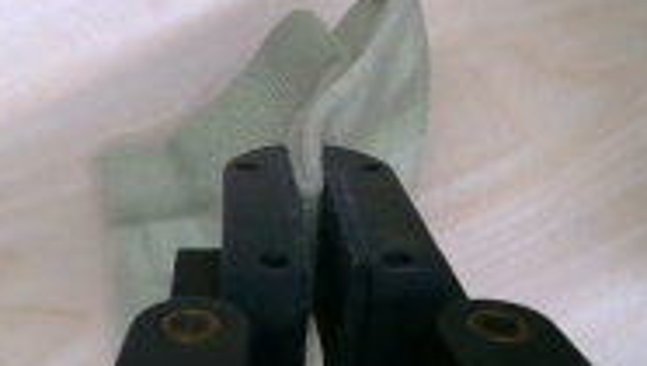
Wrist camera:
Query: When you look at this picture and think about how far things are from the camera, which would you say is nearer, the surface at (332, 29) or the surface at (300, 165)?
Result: The surface at (300, 165), I think.
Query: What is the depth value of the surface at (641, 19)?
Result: Estimated at 19.2 cm.
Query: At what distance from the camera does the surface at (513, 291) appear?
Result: 18.9 cm, roughly.
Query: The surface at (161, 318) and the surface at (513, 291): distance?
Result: Just about 12.8 cm.
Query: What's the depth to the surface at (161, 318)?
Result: It's 7.8 cm away.
